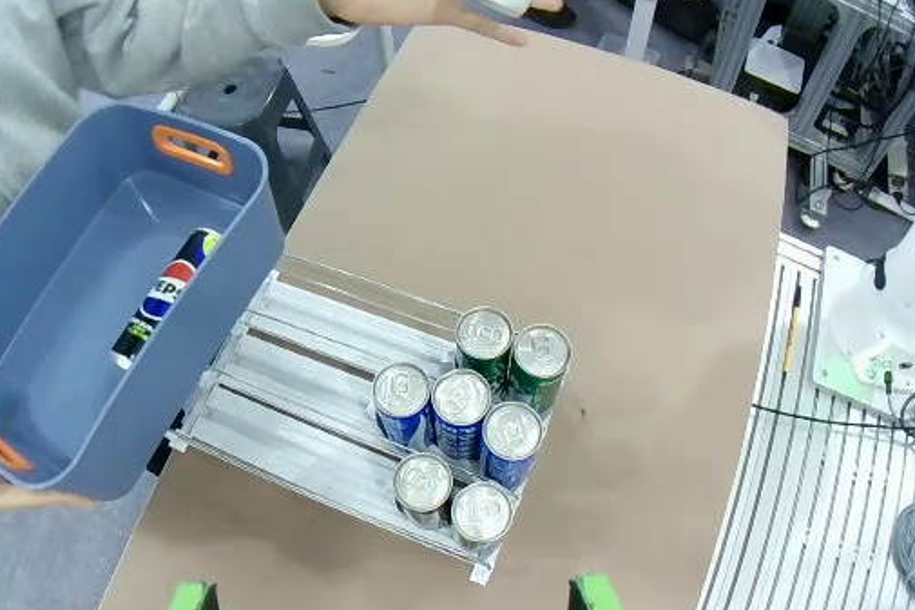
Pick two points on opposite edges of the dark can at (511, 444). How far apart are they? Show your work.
Real size ≈ 4.7 cm
Edge pixels: (482, 434), (535, 453)
Size in pixels = √((535 − 482)² + (453 − 434)²) = 56 px
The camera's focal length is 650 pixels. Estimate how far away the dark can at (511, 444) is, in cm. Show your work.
Depth = focal length × real size ÷ size in pixels = 650 × 4.7 ÷ 56 = 54.6 cm
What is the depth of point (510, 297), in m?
0.742
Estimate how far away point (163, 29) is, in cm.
53.5
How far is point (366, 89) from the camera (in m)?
2.085
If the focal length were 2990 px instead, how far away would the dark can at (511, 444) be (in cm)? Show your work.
Depth = focal length × real size ÷ size in pixels = 2990 × 4.7 ÷ 56 = 250.9 cm
